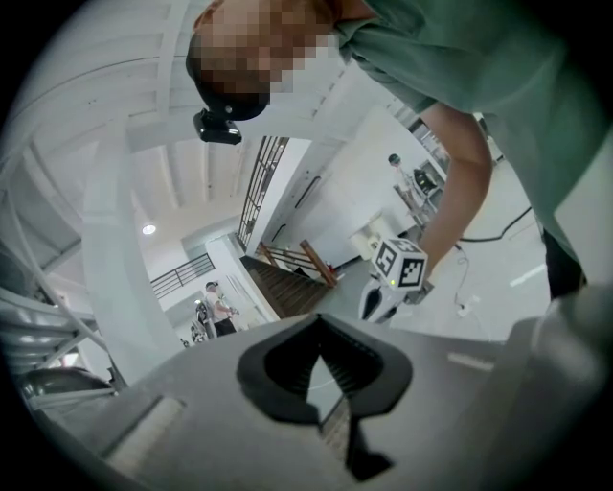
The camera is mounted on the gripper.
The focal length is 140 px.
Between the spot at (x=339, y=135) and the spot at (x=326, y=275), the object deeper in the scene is the spot at (x=326, y=275).
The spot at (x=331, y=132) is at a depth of 2.57 m.
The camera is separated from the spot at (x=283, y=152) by 3.06 m.
